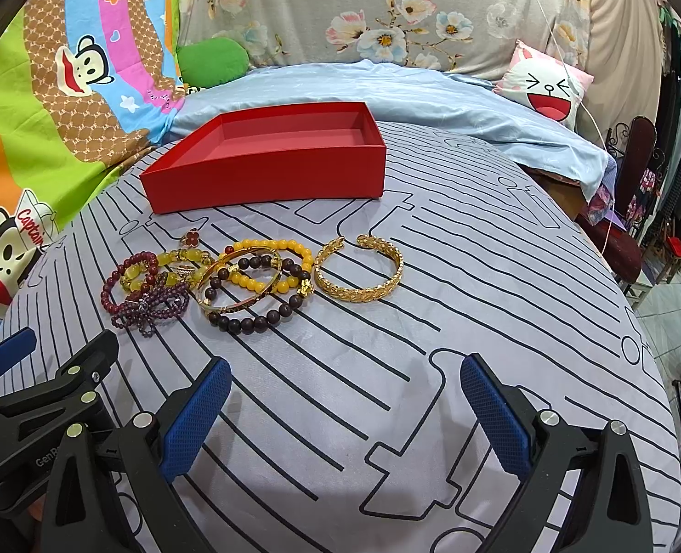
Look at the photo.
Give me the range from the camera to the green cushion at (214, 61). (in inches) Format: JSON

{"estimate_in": 33.1}

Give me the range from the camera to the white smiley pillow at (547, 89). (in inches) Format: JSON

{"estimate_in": 27.7}

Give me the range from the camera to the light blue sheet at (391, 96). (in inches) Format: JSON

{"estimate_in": 20.8}

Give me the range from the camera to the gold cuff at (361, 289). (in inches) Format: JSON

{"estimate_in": 7.0}

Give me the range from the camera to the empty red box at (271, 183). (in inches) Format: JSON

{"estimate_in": 9.4}

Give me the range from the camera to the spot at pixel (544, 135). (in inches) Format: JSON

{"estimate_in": 19.3}

